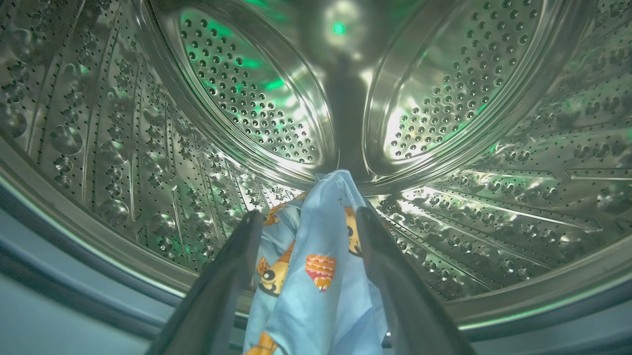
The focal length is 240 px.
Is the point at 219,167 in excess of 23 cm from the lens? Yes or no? yes
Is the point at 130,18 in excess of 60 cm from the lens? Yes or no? no
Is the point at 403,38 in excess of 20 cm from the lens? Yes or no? yes
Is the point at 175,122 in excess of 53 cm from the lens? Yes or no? no
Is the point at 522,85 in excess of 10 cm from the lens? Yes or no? yes
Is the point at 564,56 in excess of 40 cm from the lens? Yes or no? no
